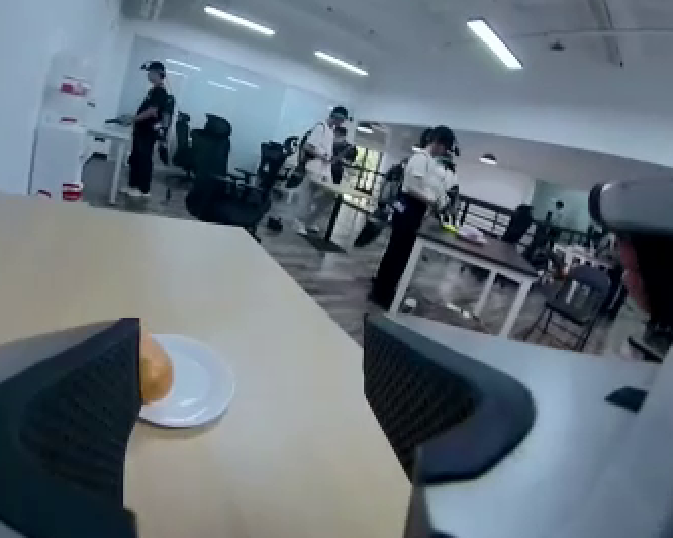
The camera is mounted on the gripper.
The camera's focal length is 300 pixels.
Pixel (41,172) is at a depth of 118 centimeters.
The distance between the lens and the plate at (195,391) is 33 centimeters.
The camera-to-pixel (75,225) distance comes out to 55 centimeters.
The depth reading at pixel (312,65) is 484 centimeters.
